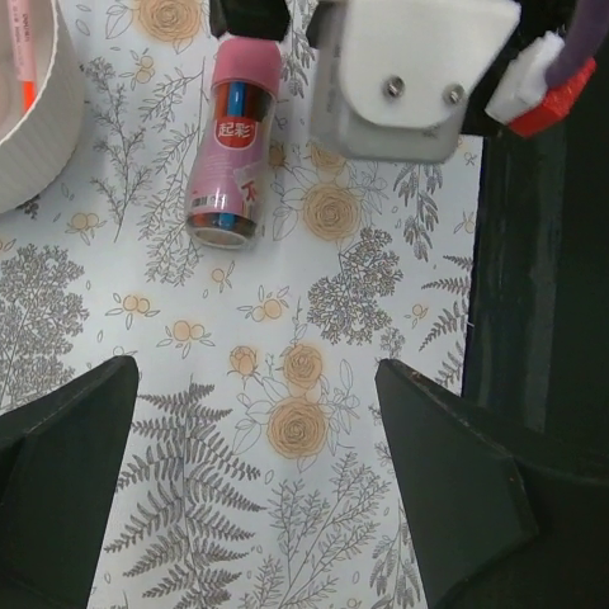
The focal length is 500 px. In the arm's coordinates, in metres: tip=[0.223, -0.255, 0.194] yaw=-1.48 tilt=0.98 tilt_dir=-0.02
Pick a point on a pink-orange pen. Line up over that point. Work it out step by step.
Pink-orange pen: pixel (22, 51)
Going straight down, the gripper lands at: (216, 362)
Error right in the picture ≈ -0.103 m
Error up in the picture ≈ 0.153 m
Picture right, in the arm's axes = (cos(yaw), sin(yaw)) = (cos(-1.48), sin(-1.48)) = (0.091, -0.996)
Picture up, in the arm's axes = (-sin(yaw), cos(yaw)) = (0.996, 0.091)
Move = error right × picture right + error up × picture up = -0.103 × (0.091, -0.996) + 0.153 × (0.996, 0.091) = (0.143, 0.117) m
New position = tip + move = (0.223, -0.255) + (0.143, 0.117) = (0.366, -0.138) m
Distance to move = √(0.143² + 0.117²) = 0.185 m
Lined up to begin with (within 0.02 m)? 0.185 ≥ 0.02, so no
